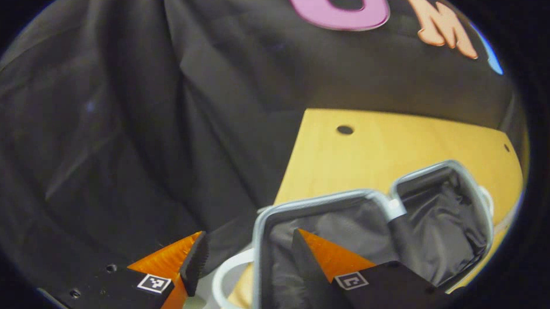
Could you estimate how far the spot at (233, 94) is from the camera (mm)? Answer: About 658 mm
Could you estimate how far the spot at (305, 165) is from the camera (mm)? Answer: About 452 mm
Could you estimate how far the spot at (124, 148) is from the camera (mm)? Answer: About 452 mm
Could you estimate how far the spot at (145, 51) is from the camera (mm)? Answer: About 421 mm
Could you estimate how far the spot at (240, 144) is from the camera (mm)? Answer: About 813 mm
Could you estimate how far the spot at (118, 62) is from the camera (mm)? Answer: About 358 mm
